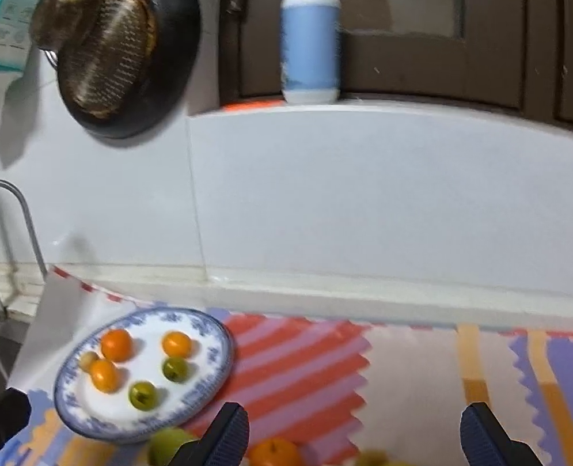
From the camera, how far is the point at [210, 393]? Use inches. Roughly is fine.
The depth is 12 inches.

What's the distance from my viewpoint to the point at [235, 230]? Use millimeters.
About 413 millimeters from the camera.

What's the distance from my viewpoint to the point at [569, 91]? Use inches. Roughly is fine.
Roughly 12 inches from the viewpoint.

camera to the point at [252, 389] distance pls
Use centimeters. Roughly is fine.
Around 32 centimeters.

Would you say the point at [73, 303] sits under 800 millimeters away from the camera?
Yes

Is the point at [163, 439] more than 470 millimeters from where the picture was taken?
No

